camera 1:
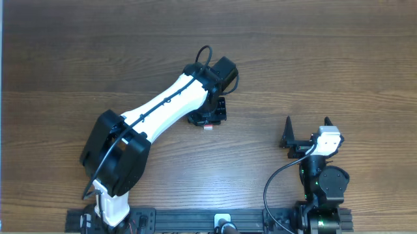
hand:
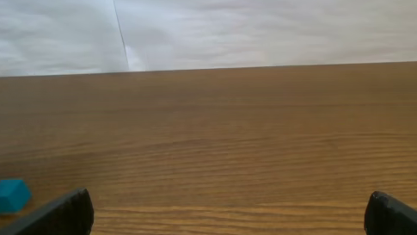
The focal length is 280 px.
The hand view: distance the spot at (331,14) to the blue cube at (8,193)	60 cm
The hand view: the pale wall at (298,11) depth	56 cm
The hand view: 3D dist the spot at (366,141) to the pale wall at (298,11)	31 cm
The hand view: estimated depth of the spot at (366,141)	38 cm
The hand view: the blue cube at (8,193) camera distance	32 cm
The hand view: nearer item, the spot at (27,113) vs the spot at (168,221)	The spot at (168,221)
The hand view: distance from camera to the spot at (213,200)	32 cm
